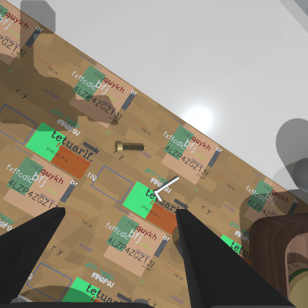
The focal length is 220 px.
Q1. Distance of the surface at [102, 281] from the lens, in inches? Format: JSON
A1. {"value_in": 12.2}

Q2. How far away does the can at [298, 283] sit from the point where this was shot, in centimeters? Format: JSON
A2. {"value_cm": 31.0}

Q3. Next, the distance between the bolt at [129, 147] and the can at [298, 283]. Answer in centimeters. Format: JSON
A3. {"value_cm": 30.1}

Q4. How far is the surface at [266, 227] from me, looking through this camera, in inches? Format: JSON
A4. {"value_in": 12.4}

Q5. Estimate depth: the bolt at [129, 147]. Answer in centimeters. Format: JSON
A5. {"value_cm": 31.0}

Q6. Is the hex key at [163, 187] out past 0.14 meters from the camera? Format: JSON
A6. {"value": true}

